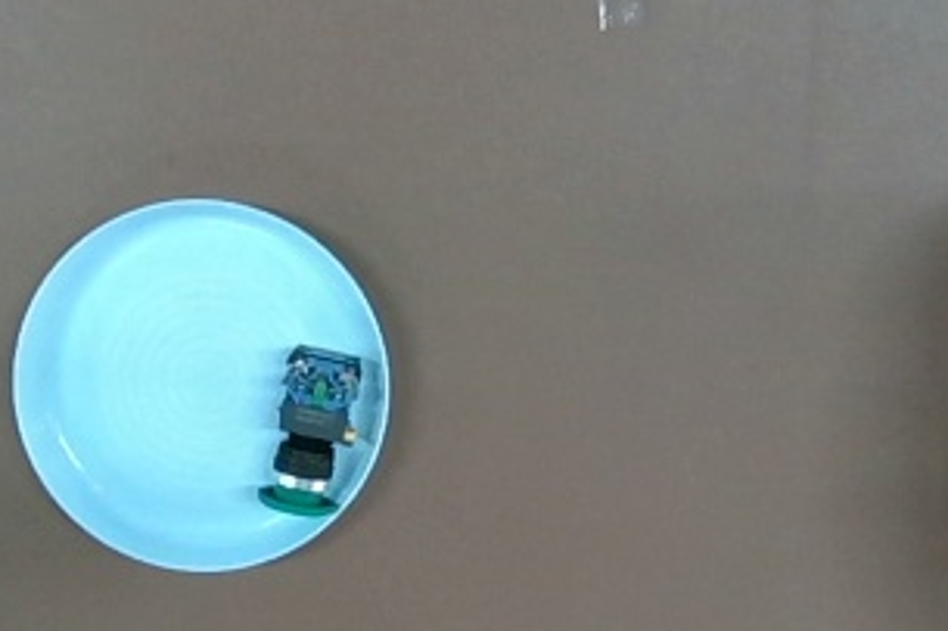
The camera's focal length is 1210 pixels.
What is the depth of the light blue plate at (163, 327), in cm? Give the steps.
True span ≈ 18.2 cm
Edges: (202, 200), (202, 570)
Apparent span = 570 - 200 = 370 px
Depth = focal length × true span / apparent span = 1210 × 18.2 / 370 = 59.5 cm
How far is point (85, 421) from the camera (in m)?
0.599
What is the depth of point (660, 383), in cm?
59.6
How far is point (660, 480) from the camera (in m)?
0.600
